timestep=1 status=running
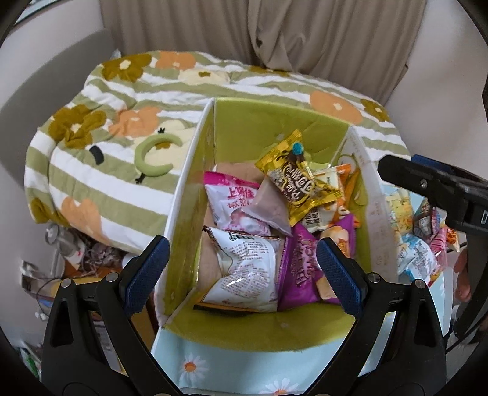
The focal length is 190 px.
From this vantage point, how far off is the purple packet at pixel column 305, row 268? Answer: About 20.1 centimeters.
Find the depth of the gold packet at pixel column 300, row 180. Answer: I'd estimate 23.5 centimeters.
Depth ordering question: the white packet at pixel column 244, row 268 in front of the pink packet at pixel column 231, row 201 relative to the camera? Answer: yes
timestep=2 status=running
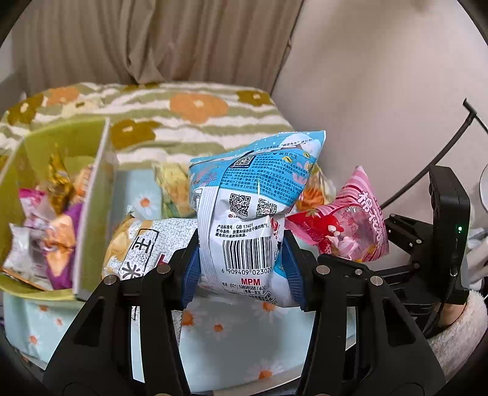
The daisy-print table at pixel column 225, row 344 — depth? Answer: I'd say 19.6 centimeters.
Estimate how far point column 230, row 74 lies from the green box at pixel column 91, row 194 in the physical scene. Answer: Around 131.9 centimeters.
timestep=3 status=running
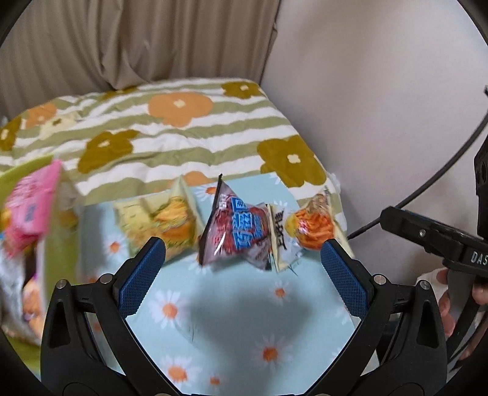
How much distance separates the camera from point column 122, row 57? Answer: I'd say 67.6 centimeters.
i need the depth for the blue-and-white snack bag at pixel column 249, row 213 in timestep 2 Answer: Its depth is about 9.7 centimeters.
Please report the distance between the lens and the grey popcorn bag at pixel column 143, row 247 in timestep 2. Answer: It's roughly 11.8 centimeters from the lens.
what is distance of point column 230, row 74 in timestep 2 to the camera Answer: 119.6 centimeters from the camera.
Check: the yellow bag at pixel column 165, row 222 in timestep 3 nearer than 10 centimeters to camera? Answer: no
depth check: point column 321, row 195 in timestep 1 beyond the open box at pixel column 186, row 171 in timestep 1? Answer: yes
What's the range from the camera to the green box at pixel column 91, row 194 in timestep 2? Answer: The green box at pixel column 91, row 194 in timestep 2 sits about 17.1 centimeters away.
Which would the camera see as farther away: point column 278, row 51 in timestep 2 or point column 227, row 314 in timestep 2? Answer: Looks like point column 278, row 51 in timestep 2.
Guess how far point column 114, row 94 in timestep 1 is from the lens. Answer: Point column 114, row 94 in timestep 1 sits about 64.4 centimeters away.
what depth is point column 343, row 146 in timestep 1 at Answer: The camera is 30.0 centimeters from point column 343, row 146 in timestep 1.
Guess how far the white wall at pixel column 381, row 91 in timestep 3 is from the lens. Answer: Roughly 46.3 centimeters.
